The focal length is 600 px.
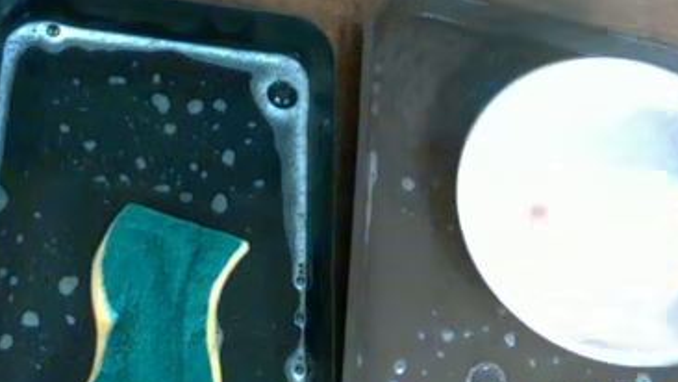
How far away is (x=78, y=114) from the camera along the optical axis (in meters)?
0.329

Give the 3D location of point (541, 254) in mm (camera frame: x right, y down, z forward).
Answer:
(123, 39, 371)

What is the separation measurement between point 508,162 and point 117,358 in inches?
9.91

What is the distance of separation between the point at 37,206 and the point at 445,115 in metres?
0.250

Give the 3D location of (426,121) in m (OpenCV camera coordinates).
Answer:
(0.056, -0.044, 0.392)

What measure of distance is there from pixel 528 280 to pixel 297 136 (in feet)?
0.533

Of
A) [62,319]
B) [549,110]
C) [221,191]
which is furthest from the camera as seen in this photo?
[549,110]

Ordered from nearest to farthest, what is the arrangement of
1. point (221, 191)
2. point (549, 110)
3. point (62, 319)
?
point (62, 319), point (221, 191), point (549, 110)

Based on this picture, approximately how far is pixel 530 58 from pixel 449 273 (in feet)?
0.568

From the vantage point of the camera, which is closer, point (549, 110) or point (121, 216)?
point (121, 216)

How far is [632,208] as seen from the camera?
392 mm

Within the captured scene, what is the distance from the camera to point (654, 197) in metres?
0.396

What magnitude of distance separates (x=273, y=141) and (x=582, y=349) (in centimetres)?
21.4

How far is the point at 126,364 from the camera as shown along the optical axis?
29.0 cm

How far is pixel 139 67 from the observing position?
34.6 centimetres

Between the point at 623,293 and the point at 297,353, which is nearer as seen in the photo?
the point at 297,353

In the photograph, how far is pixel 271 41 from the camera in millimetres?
369

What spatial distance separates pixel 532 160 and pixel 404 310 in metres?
0.126

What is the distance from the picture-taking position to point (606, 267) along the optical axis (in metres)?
0.379

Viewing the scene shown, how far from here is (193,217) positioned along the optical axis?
329 mm

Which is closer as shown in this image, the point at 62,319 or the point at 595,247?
the point at 62,319

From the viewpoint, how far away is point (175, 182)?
33.2cm

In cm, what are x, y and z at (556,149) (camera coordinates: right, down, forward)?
(13.8, -2.6, 38.9)
